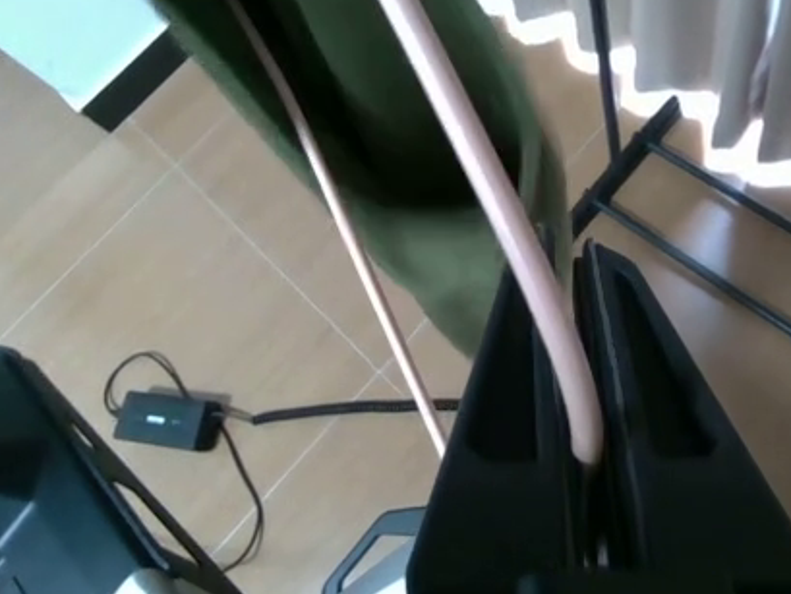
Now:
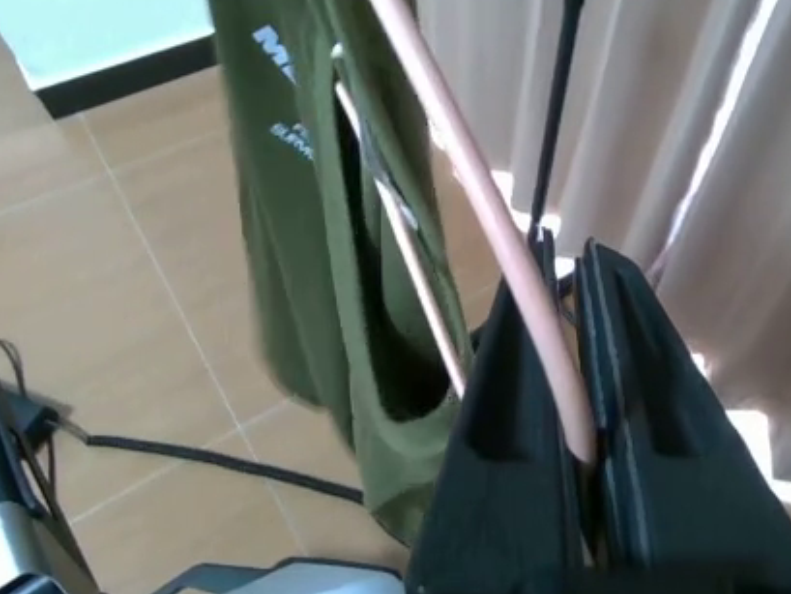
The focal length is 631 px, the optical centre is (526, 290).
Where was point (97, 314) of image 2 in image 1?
[217, 304]
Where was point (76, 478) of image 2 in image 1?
[258, 455]
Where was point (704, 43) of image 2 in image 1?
out of view
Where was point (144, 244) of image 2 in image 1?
[231, 225]
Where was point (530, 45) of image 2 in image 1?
out of view
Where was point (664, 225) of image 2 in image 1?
[755, 21]
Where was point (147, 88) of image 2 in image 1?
[176, 69]
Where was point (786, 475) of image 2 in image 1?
out of view
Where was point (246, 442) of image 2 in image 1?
[389, 383]
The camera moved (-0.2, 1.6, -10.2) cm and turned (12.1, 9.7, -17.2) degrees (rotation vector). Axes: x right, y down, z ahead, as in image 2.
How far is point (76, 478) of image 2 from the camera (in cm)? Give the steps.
In image 1: (258, 455)
Lens distortion: too large to triangulate
Depth: about 116.9 cm
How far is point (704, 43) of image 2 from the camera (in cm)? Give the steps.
In image 1: out of view, so can't triangulate
Depth: about 81.9 cm
